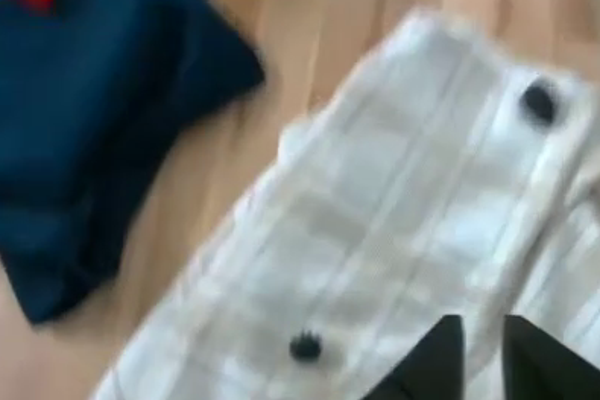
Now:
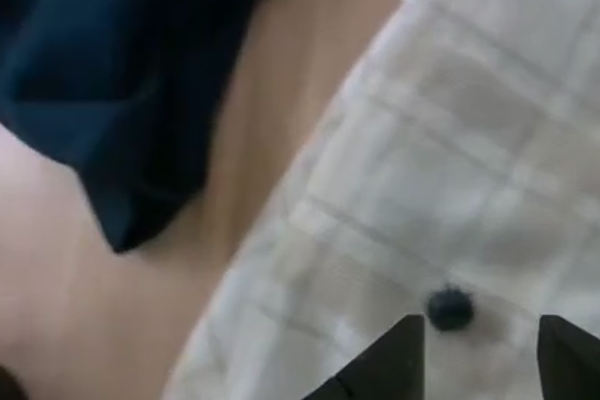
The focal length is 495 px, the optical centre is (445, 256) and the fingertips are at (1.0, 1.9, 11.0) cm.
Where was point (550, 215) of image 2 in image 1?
[372, 288]
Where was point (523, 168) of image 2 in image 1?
[355, 259]
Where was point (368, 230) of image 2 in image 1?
[251, 297]
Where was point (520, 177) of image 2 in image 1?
[353, 265]
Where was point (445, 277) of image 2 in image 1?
[303, 327]
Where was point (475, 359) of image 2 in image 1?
[323, 382]
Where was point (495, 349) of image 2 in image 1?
[336, 375]
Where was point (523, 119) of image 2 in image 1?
[355, 230]
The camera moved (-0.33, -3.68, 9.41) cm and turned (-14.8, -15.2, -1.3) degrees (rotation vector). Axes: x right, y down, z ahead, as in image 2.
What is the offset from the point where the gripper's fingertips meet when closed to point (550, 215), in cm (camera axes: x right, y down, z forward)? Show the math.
In image 1: (372, 288)
Lens distortion: small
Without the rotation = (372, 288) rotated by (14.8, 15.2, 1.3) degrees = (506, 158)
Parallax in y = 158 − 215 = -57 px
Pixels from centre = 158 − 256 = -98 px
Depth = (focal length × move down − pixels from centre × move ahead) ÷ parallax = (495 × (-3.68) − (-98) × 9.41) ÷ (-57) = (-1821.6 − (-922.18)) ÷ (-57) = -899.42 ÷ (-57) = 15.8 cm
Right of the camera = (x − centre x) × depth ÷ focal length = (550 − 445) × 15.8 ÷ 495 = 3.4 cm
Down from the camera = (y − centre y) × depth ÷ focal length = (215 − 256) × 15.8 ÷ 495 = -1.3 cm
Offset = (right, down, depth) − fingertips = (3.4, -1.3, 15.8) − (1.0, 1.9, 11.0) = (2.4, -3.2, 4.8) cm
Between the fingers? no
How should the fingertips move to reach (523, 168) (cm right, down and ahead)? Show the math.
In image 1: (355, 259)
Lens distortion: small
Without the rotation = (355, 259) rotated by (14.8, 15.2, 1.3) degrees = (489, 128)
Parallax in y = 128 − 168 = -40 px
Pixels from centre = 128 − 256 = -128 px
Depth = (focal length × move down − pixels from centre × move ahead) ÷ parallax = (495 × (-3.68) − (-128) × 9.41) ÷ (-40) = (-1821.6 − (-1204.48)) ÷ (-40) = -617.12 ÷ (-40) = 15.4 cm
Right of the camera = (x − centre x) × depth ÷ focal length = (523 − 445) × 15.4 ÷ 495 = 2.4 cm
Down from the camera = (y − centre y) × depth ÷ focal length = (168 − 256) × 15.4 ÷ 495 = -2.7 cm
Offset = (right, down, depth) − fingertips = (2.4, -2.7, 15.4) − (1.0, 1.9, 11.0) = (1.4, -4.6, 4.4) cm
Between the fingers? no
